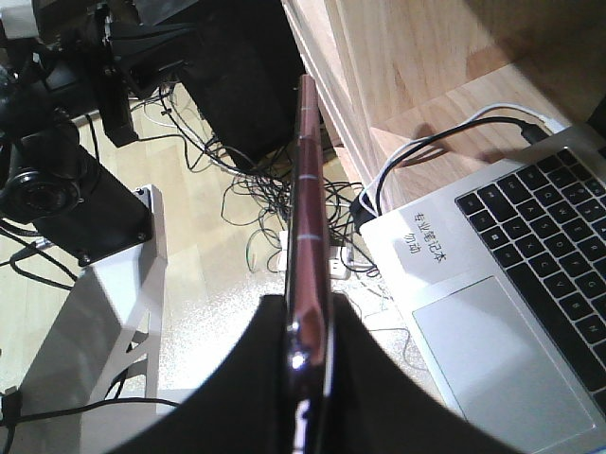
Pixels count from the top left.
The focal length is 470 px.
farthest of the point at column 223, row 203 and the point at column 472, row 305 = the point at column 223, row 203
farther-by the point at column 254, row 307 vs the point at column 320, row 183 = 1.184 metres
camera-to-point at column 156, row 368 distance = 0.532 metres
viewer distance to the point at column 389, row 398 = 0.073 metres
